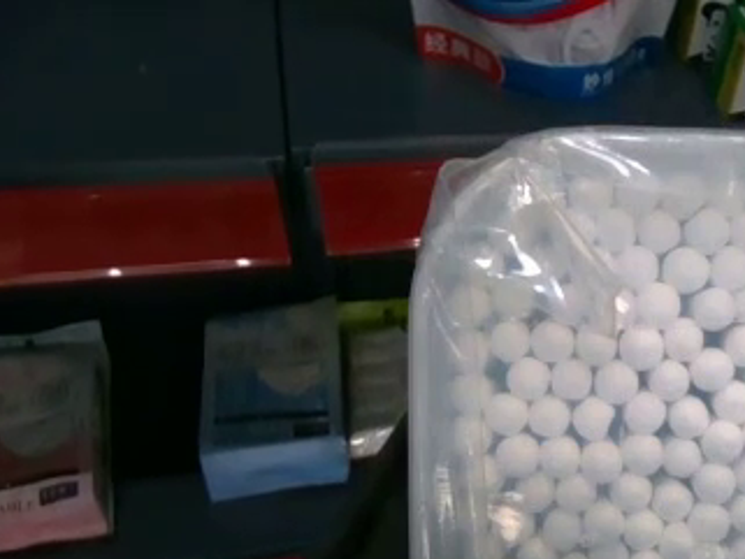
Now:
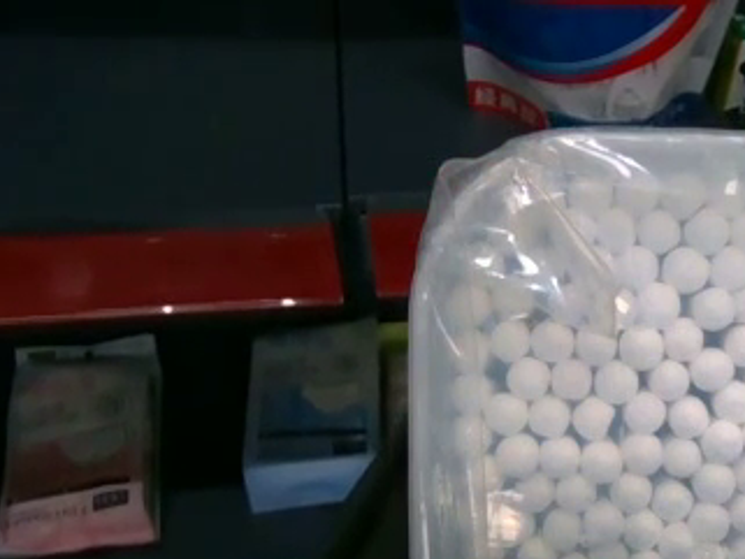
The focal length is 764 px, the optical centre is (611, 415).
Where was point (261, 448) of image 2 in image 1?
[217, 434]
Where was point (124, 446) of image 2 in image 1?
[71, 436]
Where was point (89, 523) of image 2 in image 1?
[35, 518]
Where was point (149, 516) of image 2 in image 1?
[101, 508]
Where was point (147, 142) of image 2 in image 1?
[68, 94]
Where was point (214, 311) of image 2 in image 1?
[161, 274]
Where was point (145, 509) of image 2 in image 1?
[96, 501]
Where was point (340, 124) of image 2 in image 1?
[280, 74]
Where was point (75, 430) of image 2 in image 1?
[17, 421]
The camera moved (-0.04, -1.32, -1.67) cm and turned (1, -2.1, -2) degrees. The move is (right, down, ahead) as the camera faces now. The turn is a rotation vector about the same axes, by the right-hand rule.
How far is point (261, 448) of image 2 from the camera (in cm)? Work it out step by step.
Same point in image 1: (217, 434)
Lens distortion: small
Without the rotation = (217, 434) rotated by (-1, 2.1, 2) degrees = (251, 434)
Parallax in y = 434 - 448 = -14 px
Pixels from centre = 434 - 415 = 19 px
Depth = (focal length · move down - pixels from centre · move ahead) / parallax = (764 · (-1.32) - 19 · (-1.67)) / (-14) = (-1008.48 - (-31.73)) / (-14) = -976.75 / (-14) = 69.8 cm
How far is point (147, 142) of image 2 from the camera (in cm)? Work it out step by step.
Same point in image 1: (68, 94)
Lens distortion: small
Without the rotation = (68, 94) rotated by (-1, 2.1, 2) degrees = (124, 100)
Parallax in y = 100 - 142 = -42 px
Pixels from centre = 100 - 415 = -315 px
Depth = (focal length · move down - pixels from centre · move ahead) / parallax = (764 · (-1.32) - (-315) · (-1.67)) / (-42) = (-1008.48 - 526.05) / (-42) = -1534.53 / (-42) = 36.5 cm
